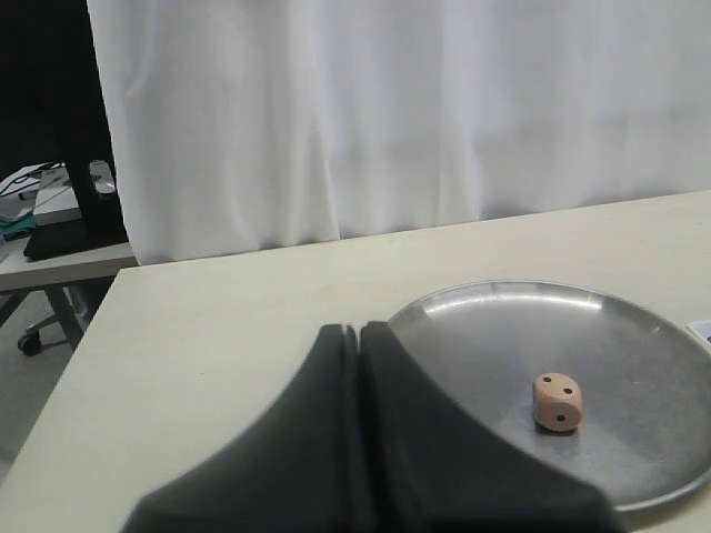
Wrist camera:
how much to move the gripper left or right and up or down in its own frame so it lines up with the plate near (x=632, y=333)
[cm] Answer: right: 23.4cm, down: 16.5cm
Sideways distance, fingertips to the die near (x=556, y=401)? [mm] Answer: right: 135mm
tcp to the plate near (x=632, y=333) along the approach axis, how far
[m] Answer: 0.309m
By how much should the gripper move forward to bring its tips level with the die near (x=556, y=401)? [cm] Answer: 20.9cm
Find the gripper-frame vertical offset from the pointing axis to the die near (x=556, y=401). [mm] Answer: down: 159mm
